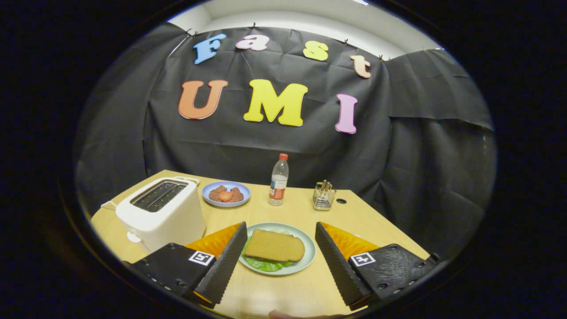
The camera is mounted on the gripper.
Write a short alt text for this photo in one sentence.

A gripper with orange and black fingers reaches over a table with a toaster, a bottle and plates of food.

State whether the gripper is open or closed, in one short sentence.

The gripper is open.

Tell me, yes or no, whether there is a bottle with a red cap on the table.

Yes, there is.

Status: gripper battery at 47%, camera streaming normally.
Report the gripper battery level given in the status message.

47%

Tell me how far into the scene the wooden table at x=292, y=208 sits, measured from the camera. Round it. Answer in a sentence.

The scene depth at the wooden table at x=292, y=208 is 54 cm.

